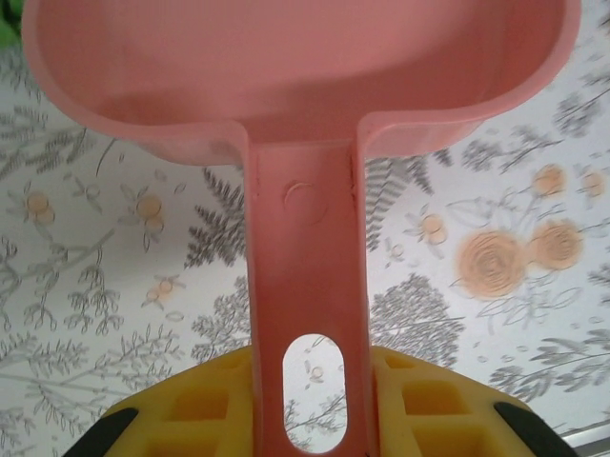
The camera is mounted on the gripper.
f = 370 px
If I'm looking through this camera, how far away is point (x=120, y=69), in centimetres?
Looks like 11.0 cm.
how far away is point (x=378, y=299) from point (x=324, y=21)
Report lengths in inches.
They're about 5.7 in apart.
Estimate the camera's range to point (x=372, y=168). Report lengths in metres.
Its depth is about 0.205 m.
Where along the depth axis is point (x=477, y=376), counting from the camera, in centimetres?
That's 21.7 cm.
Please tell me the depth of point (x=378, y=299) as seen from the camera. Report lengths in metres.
0.210 m.
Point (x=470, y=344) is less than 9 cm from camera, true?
no
